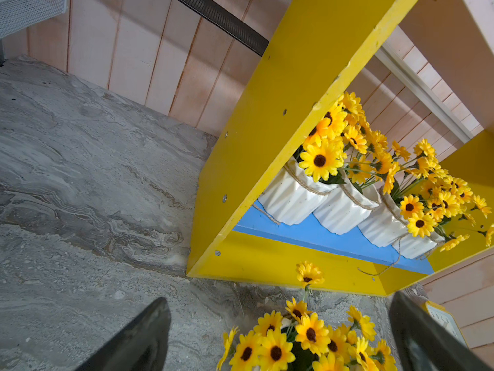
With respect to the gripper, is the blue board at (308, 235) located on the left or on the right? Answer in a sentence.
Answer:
I'm going with right.
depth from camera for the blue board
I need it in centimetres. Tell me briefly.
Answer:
32.1 centimetres or so.
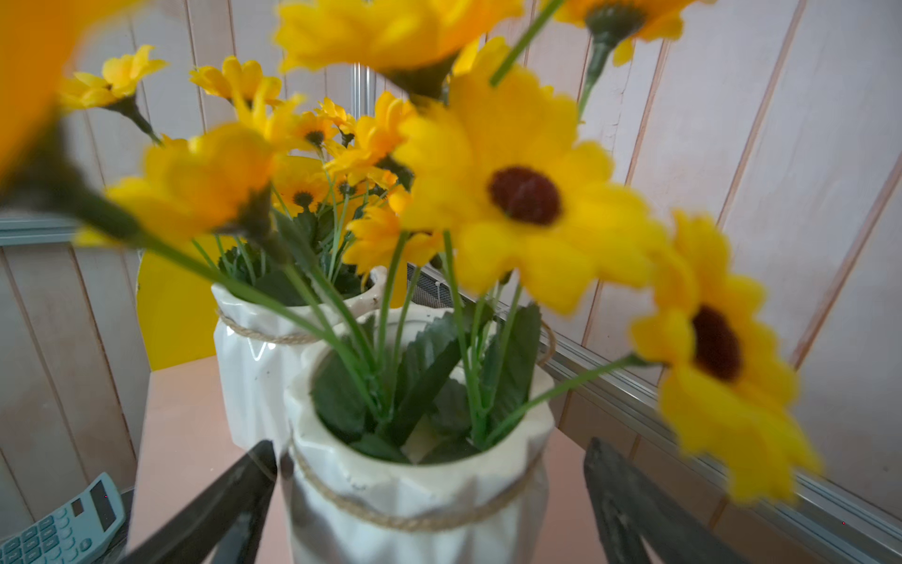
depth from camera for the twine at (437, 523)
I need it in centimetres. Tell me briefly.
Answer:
6.9 centimetres or so.
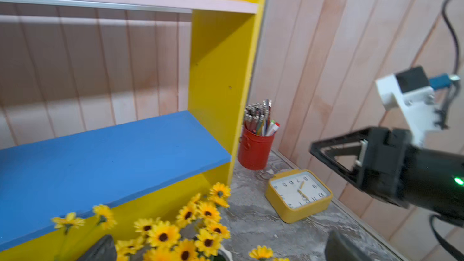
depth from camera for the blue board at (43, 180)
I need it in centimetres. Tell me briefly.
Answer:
32.9 centimetres or so.
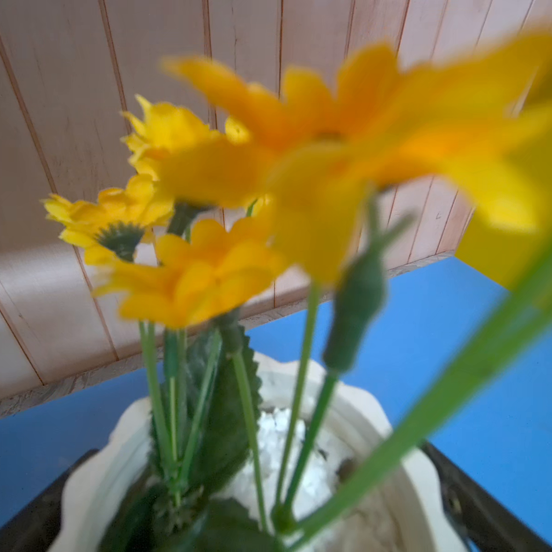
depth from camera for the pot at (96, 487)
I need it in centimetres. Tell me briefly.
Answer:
7.2 centimetres or so.
